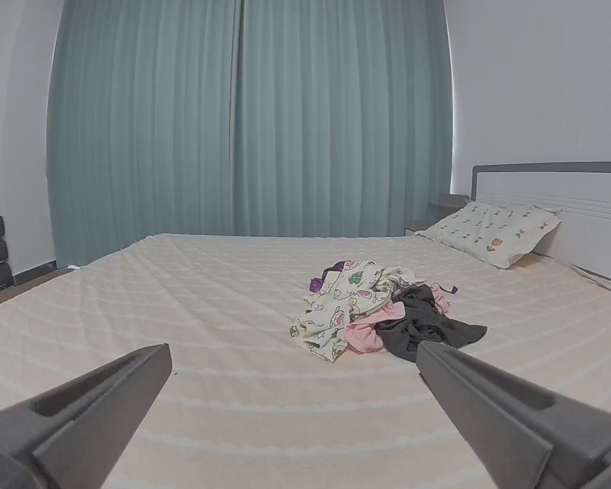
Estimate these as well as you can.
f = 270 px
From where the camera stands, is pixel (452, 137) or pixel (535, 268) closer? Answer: pixel (535, 268)
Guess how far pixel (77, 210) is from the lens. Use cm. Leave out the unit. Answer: 175
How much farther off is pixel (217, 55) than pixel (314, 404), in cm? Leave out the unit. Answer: 117
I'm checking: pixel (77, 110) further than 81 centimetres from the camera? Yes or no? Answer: Yes
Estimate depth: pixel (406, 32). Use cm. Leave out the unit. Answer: 159
